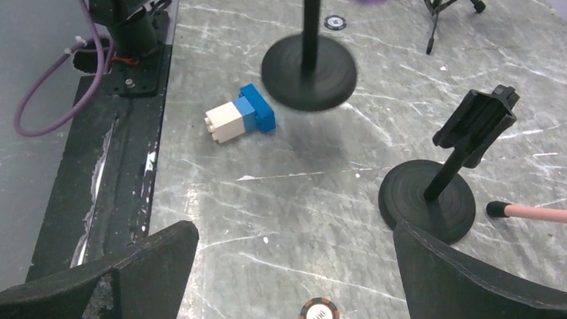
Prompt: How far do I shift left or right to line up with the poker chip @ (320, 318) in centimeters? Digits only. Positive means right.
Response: 2.0

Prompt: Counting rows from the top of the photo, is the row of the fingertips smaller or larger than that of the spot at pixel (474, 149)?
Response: larger

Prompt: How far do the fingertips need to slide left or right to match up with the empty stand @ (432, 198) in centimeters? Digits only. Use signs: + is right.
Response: 15.1

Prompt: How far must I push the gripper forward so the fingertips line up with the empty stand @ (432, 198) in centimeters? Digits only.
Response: 16.6

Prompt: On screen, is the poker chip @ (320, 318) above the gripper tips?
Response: no

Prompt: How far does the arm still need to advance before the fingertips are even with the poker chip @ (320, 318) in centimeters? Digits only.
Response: 4.2

